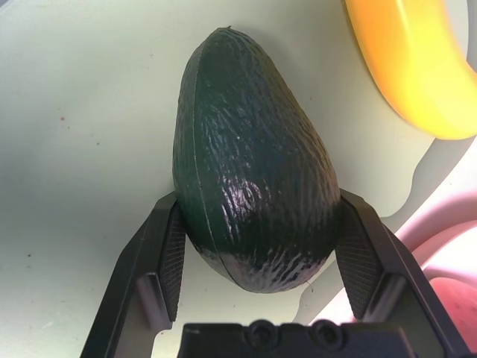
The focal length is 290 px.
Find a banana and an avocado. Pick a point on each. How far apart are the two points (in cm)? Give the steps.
Banana: at (422, 74), depth ≈ 13.5 cm
Avocado: at (256, 184), depth ≈ 8.9 cm
Offset across the image ≈ 9.5 cm
Depth offset = 13.5 - 8.9 = 4.6 cm
Straight-line distance = sqrt(offset across the image^2 + depth offset^2) = sqrt(9.5^2 + 4.6^2) = 10.6 cm
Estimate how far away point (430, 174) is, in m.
0.18
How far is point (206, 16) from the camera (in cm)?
11.6
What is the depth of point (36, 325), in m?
0.12
